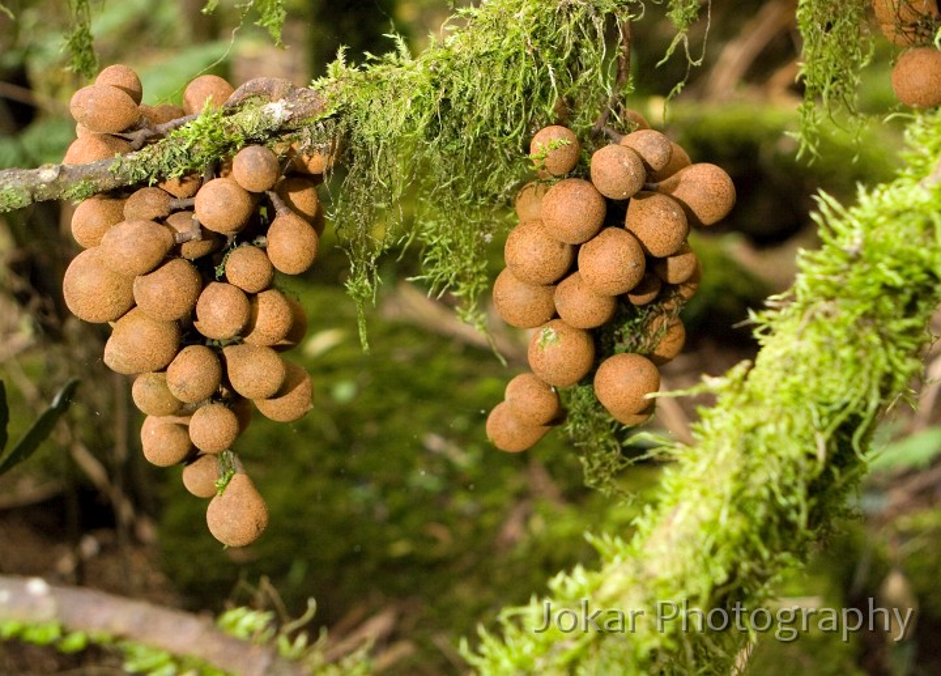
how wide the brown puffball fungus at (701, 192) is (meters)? About 0.018m across.
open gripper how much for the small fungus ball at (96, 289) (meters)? Somewhere near 0.020m.
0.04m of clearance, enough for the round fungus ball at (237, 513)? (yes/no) yes
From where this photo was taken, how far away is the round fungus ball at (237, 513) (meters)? It's roughly 0.381m from the lens.
